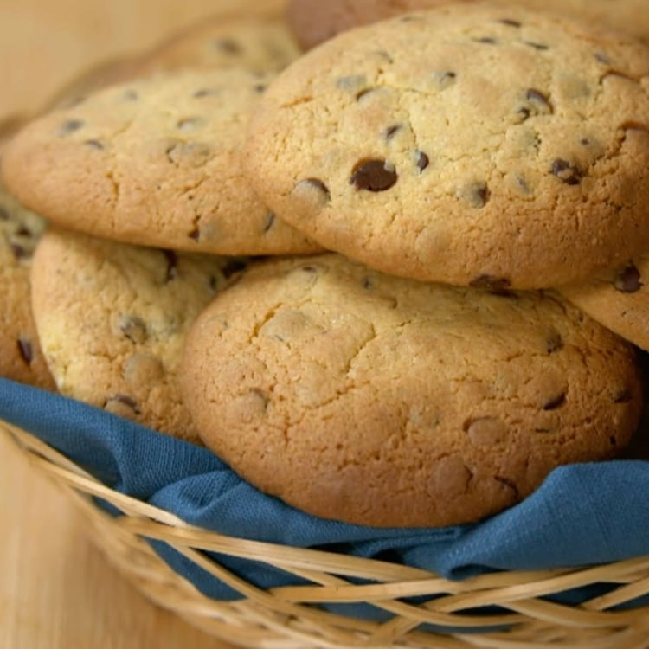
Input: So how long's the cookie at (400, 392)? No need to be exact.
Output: 8 centimetres.
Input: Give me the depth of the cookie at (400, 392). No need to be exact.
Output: 29 centimetres.
